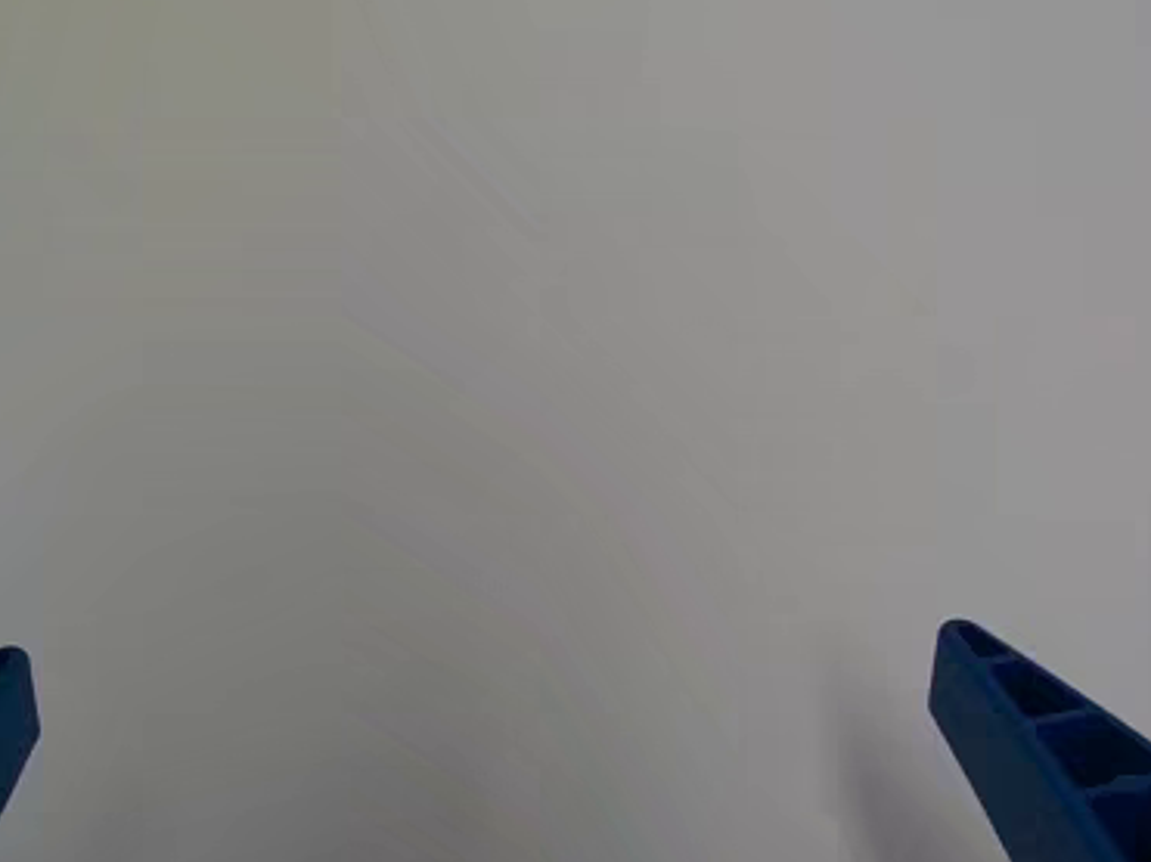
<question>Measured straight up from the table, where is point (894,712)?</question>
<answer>Its height is 0.0 centimeters.</answer>
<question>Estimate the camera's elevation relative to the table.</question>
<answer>The camera is at 17.8 centimeters.</answer>
